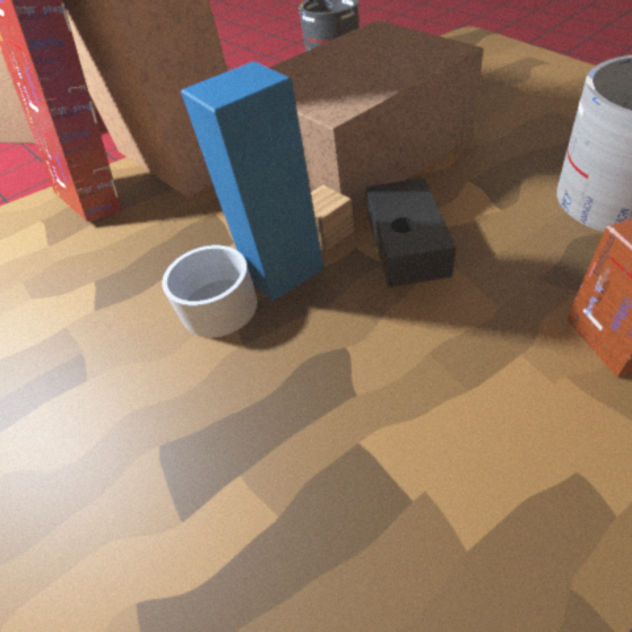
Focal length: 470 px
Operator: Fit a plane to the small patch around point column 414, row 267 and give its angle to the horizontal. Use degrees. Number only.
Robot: 90
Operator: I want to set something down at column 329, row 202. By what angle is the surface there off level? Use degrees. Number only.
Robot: 0
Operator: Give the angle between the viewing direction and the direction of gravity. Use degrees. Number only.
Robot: 41
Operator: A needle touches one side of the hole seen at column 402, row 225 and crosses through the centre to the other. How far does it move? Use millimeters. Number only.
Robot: 14
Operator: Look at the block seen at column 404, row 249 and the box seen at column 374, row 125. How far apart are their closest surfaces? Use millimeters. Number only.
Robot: 8
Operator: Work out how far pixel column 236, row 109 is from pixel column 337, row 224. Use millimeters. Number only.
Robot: 110
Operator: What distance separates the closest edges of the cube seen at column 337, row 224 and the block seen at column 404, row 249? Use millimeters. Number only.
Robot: 11
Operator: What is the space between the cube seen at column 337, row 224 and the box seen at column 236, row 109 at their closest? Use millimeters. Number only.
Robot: 10
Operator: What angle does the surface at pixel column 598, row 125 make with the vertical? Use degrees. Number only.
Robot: 2
